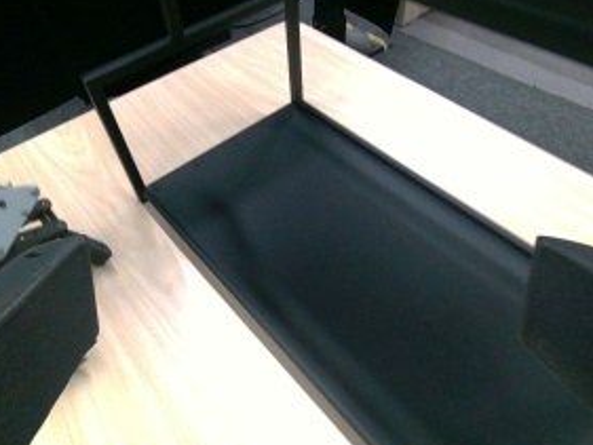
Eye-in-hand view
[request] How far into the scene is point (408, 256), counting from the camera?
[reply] 13.9 in.
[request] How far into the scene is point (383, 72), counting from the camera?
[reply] 20.8 in.
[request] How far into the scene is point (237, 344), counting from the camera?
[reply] 12.4 in.
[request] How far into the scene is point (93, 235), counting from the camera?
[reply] 15.2 in.
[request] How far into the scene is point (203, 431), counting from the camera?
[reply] 10.9 in.
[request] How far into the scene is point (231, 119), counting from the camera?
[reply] 18.9 in.
